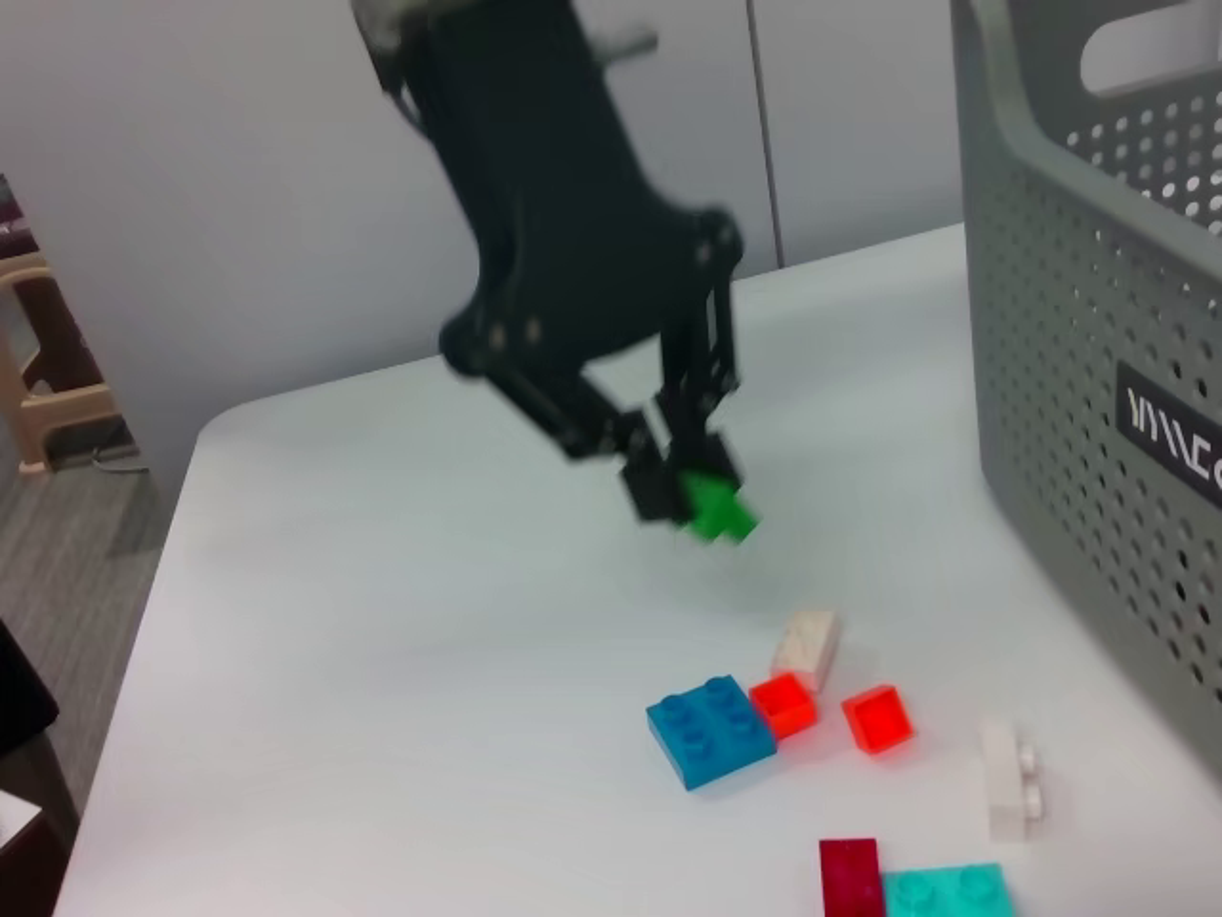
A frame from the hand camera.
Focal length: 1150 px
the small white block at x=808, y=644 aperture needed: 1.8 cm
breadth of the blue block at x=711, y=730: 3.2 cm
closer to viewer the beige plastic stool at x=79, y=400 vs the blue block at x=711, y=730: the blue block
